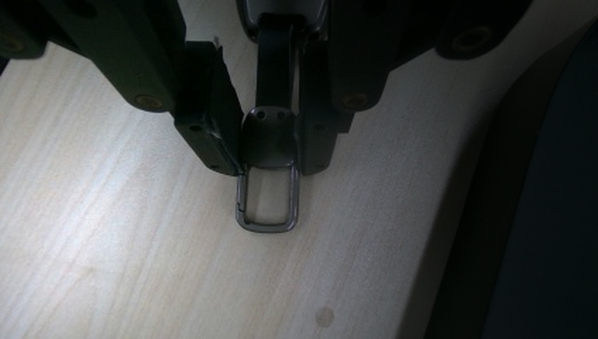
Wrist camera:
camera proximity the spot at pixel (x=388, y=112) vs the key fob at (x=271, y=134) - The key fob at (x=271, y=134).
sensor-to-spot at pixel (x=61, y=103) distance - 11.9 cm.
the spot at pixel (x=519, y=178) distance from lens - 7.9 cm.
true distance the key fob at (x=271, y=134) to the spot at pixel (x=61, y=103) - 9.3 cm.
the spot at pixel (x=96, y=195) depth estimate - 11.2 cm.
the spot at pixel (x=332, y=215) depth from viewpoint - 10.7 cm.
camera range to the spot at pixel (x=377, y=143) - 11.1 cm.
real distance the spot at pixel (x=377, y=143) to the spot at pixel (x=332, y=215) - 3.1 cm.
